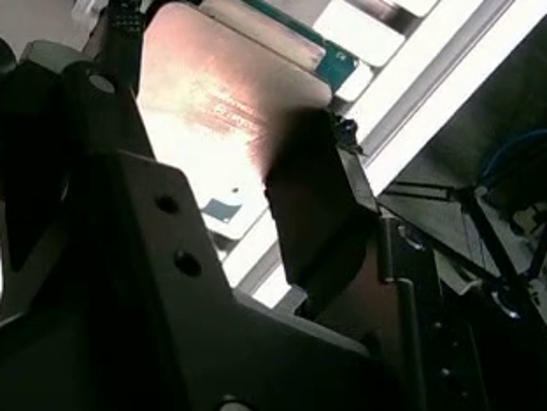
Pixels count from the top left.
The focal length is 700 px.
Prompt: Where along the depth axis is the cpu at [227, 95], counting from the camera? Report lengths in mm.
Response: 144

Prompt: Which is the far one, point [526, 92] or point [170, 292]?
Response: point [526, 92]

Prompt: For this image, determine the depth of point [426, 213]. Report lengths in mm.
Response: 1325

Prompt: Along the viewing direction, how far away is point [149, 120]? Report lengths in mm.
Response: 145

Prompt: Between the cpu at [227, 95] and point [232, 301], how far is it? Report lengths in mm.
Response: 73

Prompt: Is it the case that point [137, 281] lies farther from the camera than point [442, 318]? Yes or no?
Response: no

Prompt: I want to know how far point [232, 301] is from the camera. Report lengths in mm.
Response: 79

